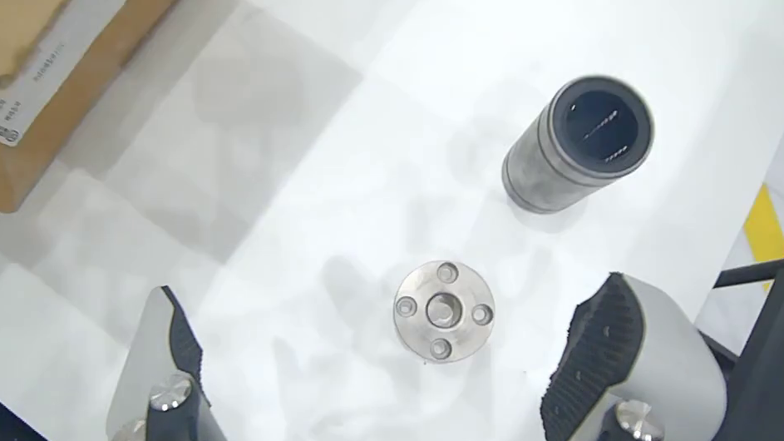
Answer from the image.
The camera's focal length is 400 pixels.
Imagine looking back at the camera from the far side of the scene. Would the short metal cylinder at [590, 136] be on your right or left compared to the round metal flange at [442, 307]? Answer: left
Suppose the picture is drawn on a screen starting at its bottom row. Which shows up first, the round metal flange or the short metal cylinder at [590, 136]? Answer: the round metal flange
After img = np.fliplr(img), which side of the short metal cylinder at [590, 136] is the round metal flange on, left or right? Answer: right
If the robot must leave behind whichever item appears nearer the top of the photo, which of the short metal cylinder at [590, 136] or the round metal flange does it take? Answer: the round metal flange
